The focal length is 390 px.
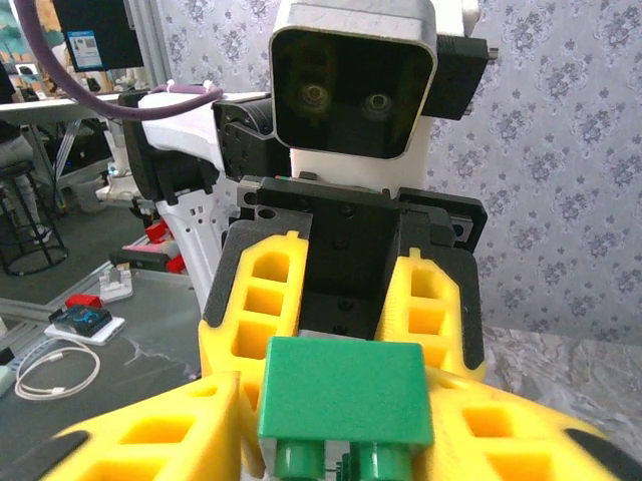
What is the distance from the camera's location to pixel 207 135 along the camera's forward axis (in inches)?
12.71

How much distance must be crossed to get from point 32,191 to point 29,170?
161mm

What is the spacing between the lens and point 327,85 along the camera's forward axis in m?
0.10

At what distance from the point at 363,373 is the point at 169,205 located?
1.419 feet

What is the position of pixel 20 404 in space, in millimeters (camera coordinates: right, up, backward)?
(-485, -263, -624)

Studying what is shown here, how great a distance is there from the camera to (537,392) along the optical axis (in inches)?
23.25

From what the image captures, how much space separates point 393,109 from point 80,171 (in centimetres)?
393.9

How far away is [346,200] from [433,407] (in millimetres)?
81

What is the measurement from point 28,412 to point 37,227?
279.2cm

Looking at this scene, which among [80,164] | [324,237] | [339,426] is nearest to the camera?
[339,426]

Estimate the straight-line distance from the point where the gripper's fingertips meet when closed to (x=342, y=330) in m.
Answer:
0.07

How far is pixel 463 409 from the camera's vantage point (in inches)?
2.78

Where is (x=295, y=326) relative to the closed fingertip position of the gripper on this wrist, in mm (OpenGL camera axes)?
(-9, 12, -17)

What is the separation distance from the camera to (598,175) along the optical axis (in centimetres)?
60.8

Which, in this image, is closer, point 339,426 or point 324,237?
point 339,426

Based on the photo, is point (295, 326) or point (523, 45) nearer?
point (295, 326)

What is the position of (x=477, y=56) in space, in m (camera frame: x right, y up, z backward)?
(0.041, 0.049, -0.103)

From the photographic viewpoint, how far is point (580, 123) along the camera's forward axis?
582 millimetres

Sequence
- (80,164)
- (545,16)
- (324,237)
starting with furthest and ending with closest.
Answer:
(80,164) → (545,16) → (324,237)

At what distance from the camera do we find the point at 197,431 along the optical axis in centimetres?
6.4

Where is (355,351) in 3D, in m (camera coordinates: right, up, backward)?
(0.007, -0.022, -0.078)

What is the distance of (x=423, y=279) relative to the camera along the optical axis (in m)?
0.12

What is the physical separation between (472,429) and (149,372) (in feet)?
2.34

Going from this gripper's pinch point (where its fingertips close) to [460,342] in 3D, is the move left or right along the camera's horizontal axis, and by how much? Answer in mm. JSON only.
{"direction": "right", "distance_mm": 37}

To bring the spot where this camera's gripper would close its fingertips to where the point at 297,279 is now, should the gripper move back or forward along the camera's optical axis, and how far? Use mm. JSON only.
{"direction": "forward", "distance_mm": 22}

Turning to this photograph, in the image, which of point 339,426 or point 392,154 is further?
point 392,154

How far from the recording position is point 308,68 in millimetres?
101
